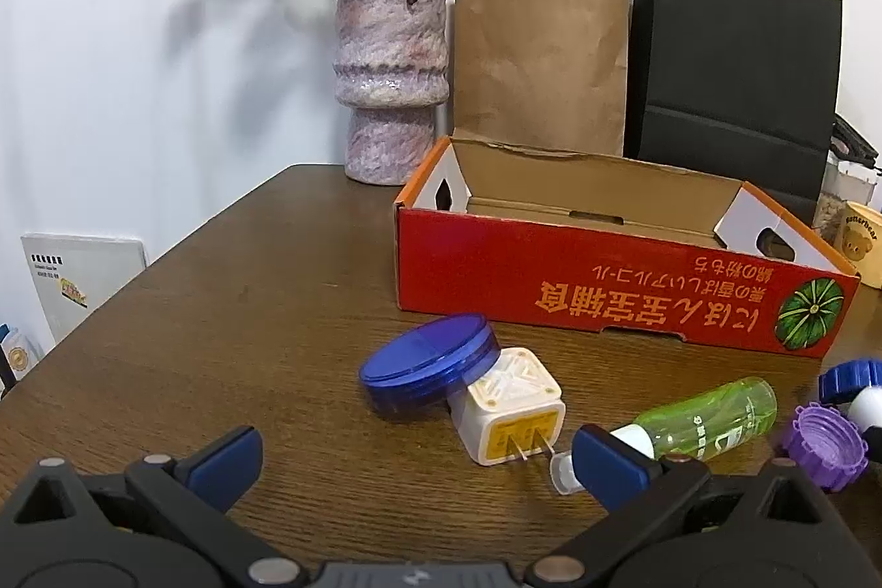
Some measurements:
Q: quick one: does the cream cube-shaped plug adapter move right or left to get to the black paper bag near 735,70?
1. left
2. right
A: 2
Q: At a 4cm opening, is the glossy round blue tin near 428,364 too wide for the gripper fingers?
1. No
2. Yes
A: 2
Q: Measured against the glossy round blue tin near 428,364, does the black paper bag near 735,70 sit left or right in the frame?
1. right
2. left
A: 1
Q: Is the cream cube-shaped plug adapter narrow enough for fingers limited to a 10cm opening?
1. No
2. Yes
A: 2
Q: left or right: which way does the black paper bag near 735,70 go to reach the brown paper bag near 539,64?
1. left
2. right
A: 1
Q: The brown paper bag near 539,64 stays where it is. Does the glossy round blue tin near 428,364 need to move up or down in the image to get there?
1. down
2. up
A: 2
